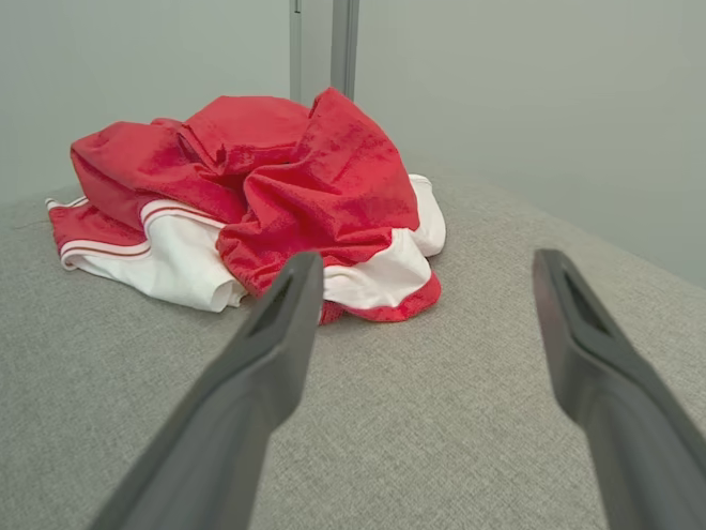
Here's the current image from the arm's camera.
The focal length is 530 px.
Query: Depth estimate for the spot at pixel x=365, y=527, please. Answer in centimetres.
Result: ~23.0 cm
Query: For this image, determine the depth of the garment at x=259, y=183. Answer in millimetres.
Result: ~349 mm
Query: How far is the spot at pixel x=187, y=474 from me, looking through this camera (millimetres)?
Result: ~66 mm
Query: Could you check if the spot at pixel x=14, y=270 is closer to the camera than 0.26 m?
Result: no
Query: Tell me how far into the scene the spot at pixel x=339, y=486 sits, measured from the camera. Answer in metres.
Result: ~0.245 m
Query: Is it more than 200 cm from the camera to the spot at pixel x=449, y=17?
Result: no
